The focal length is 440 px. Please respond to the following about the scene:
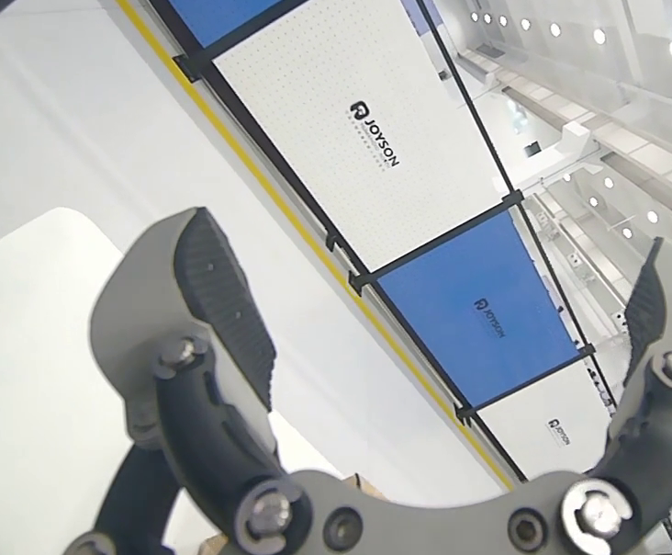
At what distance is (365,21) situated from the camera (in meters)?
2.00

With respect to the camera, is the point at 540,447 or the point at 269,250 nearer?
the point at 269,250

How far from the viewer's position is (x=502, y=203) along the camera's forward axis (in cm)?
246.8

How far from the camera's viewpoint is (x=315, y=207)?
8.409ft

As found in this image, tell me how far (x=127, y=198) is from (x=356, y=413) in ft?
4.40

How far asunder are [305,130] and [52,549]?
7.214ft

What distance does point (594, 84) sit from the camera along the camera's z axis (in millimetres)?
10086

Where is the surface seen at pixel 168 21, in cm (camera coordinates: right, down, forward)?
(-80.1, -120.2, 210.7)

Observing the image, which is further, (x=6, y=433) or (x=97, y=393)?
(x=97, y=393)

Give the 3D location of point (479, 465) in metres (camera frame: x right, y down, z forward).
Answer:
(1.090, 1.451, 3.383)

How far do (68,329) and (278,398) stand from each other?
54.10 inches

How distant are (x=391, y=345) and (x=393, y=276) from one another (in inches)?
18.52

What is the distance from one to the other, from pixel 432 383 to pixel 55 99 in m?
2.71

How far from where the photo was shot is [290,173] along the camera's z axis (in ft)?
8.08

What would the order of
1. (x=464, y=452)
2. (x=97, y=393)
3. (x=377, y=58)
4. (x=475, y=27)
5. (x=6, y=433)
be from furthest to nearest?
(x=475, y=27), (x=464, y=452), (x=377, y=58), (x=97, y=393), (x=6, y=433)

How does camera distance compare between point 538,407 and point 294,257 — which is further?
point 538,407

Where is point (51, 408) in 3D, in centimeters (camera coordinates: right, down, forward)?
(-21.2, 9.7, 38.6)

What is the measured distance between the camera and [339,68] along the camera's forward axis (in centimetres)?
213.4

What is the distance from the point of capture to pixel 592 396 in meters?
3.36

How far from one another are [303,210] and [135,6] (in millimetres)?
1261

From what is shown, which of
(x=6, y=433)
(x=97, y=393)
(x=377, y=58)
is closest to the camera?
(x=6, y=433)

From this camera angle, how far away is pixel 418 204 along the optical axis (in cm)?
251.0

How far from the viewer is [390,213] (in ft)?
8.38
